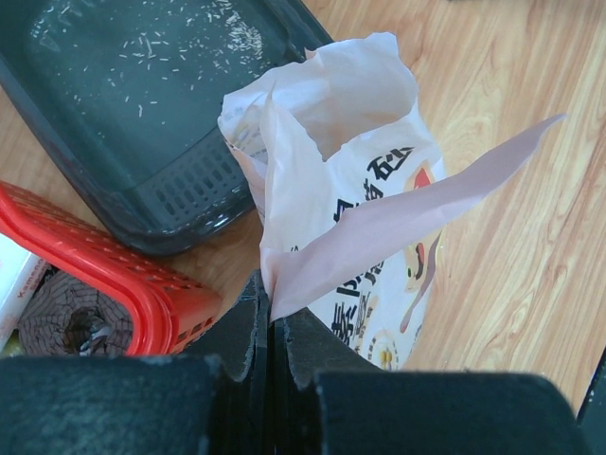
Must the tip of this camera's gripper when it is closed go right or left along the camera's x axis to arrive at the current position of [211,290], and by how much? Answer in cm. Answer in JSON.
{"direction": "left", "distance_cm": 7.6}

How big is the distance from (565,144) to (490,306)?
0.544 feet

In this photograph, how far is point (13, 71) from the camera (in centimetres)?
34.3

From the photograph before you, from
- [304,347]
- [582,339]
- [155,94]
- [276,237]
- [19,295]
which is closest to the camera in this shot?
[304,347]

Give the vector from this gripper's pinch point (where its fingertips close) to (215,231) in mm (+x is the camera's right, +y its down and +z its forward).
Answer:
(-65, -15, 202)

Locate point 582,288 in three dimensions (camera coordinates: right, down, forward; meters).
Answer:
(0.251, 0.055, 0.383)

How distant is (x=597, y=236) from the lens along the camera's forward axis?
38.5cm

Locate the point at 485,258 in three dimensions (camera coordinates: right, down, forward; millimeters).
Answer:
(169, 29, 392)

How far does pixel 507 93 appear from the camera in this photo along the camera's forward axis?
1.319 ft

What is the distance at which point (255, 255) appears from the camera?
408 millimetres

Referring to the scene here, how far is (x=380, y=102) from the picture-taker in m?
0.204

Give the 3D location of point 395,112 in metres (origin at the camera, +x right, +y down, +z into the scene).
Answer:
(0.045, -0.057, 0.206)

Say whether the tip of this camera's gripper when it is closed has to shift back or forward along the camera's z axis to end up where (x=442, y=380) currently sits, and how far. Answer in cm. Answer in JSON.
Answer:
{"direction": "back", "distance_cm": 11.6}

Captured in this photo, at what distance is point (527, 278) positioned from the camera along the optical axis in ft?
1.272

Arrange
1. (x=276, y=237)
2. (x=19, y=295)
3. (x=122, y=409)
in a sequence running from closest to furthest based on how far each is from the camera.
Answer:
(x=122, y=409), (x=276, y=237), (x=19, y=295)

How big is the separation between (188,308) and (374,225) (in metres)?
0.191

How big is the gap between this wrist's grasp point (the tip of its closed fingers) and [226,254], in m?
0.272

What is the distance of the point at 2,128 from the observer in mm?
446

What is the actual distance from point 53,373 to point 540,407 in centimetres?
3.8

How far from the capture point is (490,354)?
0.385 metres

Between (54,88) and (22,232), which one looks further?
(54,88)

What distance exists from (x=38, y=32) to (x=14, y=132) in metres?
0.116

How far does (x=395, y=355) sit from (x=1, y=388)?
283 mm

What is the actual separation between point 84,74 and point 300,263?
0.443 metres

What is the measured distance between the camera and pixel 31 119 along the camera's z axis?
13.69 inches

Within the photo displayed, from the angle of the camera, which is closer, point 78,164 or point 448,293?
point 78,164

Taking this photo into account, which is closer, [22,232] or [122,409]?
[122,409]
